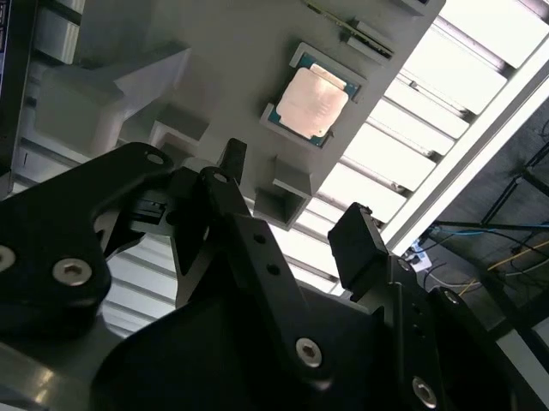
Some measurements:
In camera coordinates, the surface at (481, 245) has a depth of 132.8 cm.
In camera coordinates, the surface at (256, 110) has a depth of 26.7 cm.
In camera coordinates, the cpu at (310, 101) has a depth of 24.7 cm.
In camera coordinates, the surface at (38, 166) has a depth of 30.3 cm.
